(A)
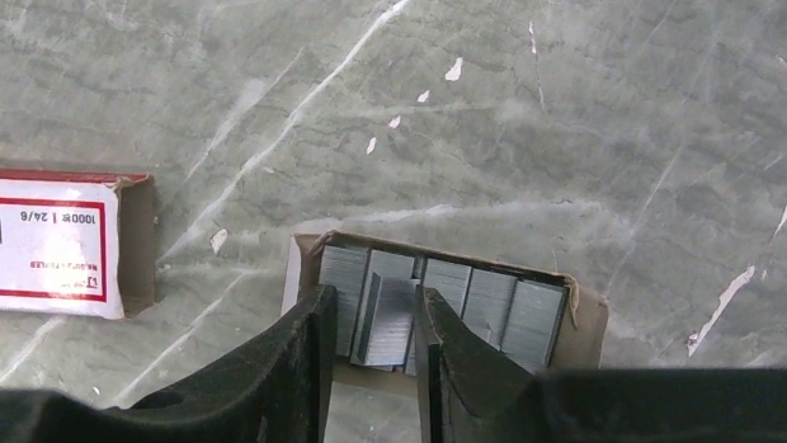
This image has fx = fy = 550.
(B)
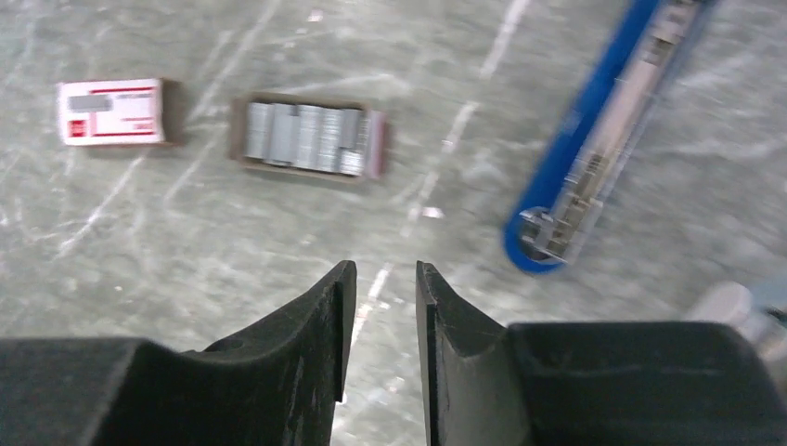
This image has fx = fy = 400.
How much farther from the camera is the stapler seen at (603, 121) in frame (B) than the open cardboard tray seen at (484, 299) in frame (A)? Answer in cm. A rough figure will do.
4 cm.
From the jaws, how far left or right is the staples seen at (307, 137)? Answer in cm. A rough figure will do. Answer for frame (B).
Left by 5 cm.
